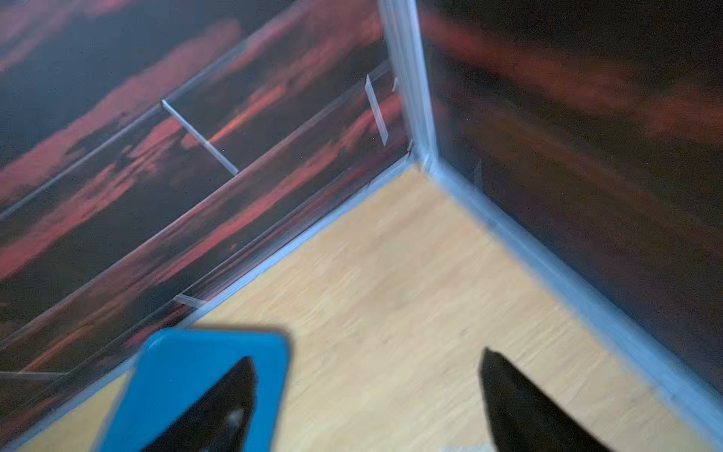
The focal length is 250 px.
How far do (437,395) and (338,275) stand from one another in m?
0.20

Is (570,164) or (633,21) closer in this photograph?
(633,21)

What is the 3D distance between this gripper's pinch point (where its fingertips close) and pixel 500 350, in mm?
249

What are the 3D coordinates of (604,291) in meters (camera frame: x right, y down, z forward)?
(0.256, 0.068, 0.271)

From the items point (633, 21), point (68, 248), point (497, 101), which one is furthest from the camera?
point (68, 248)

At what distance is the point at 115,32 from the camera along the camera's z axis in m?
0.23

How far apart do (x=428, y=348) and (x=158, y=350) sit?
18.00 inches

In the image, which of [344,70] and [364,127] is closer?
[344,70]

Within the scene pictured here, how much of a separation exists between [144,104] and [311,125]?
0.19m

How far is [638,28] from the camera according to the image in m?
0.15

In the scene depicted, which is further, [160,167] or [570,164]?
[160,167]

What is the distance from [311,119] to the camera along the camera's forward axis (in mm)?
362

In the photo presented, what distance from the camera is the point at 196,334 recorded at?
0.42 metres

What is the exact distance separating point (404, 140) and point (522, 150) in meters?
0.21

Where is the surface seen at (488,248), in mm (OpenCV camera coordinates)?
(164, 31, 339)

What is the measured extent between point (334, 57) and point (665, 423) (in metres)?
0.48

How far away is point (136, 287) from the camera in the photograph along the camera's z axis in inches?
16.17

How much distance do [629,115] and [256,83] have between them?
13.87 inches

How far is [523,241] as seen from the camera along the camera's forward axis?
0.33 m

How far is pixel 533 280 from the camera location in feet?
0.99

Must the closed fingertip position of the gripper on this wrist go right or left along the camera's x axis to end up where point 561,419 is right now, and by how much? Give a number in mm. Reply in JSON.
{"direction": "right", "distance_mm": 49}

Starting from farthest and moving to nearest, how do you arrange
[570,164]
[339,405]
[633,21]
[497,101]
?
[339,405] → [497,101] → [570,164] → [633,21]

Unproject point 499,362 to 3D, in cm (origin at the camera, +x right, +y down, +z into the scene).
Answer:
(4.4, 4.3, 8.4)

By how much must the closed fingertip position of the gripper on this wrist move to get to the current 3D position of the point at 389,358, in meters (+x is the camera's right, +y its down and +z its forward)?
(0.028, 0.105, 0.217)

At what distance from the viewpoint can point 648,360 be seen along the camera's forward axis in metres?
0.24

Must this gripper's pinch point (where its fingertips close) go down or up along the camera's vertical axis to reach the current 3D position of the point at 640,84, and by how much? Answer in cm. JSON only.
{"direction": "up", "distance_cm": 13.5}

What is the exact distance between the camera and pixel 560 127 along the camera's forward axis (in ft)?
0.75
